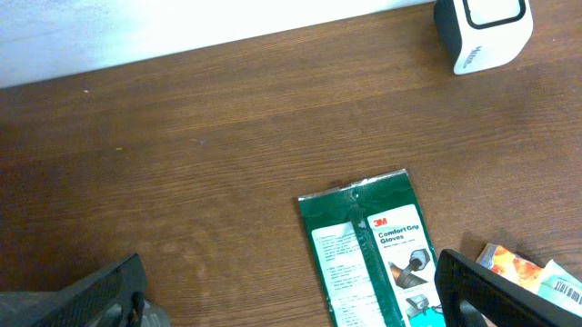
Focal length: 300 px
Compared with the fingertips, the barcode sits off to the side by two hundred eighty-one millimetres right.
The barcode is at a depth of three hundred three millimetres.
